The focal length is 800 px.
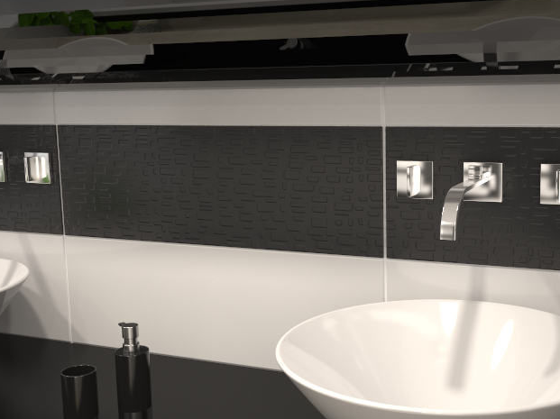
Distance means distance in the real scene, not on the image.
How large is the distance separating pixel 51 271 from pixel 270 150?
28.1 inches

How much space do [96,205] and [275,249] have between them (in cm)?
50

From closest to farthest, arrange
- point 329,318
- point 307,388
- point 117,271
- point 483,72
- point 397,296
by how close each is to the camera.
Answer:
point 307,388
point 483,72
point 329,318
point 397,296
point 117,271

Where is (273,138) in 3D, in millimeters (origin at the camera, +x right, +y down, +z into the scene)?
(-13, -156, 1750)

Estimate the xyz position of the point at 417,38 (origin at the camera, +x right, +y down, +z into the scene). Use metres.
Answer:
(0.24, -0.29, 1.36)

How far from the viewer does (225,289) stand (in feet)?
6.12

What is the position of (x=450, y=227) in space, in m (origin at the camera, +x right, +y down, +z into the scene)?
(0.29, 0.03, 1.33)

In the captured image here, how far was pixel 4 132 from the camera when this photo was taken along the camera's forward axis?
2.10 metres

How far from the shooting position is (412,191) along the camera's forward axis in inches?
62.3

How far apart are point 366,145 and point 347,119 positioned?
0.07m

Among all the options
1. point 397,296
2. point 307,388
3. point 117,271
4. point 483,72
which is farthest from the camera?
point 117,271

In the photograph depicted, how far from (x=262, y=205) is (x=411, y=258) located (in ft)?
1.18

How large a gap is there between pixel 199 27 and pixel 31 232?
0.87 m

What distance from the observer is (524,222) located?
1527 mm

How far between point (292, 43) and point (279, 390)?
0.73 metres

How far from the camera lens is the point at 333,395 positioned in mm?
1118

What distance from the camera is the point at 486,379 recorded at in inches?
57.4

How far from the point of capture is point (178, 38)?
1563mm

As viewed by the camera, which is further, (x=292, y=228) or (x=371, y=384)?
(x=292, y=228)

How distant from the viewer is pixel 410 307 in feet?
5.15

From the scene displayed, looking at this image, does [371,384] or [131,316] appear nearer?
[371,384]

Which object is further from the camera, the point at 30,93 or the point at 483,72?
the point at 30,93

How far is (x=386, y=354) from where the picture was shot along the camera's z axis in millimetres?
1509
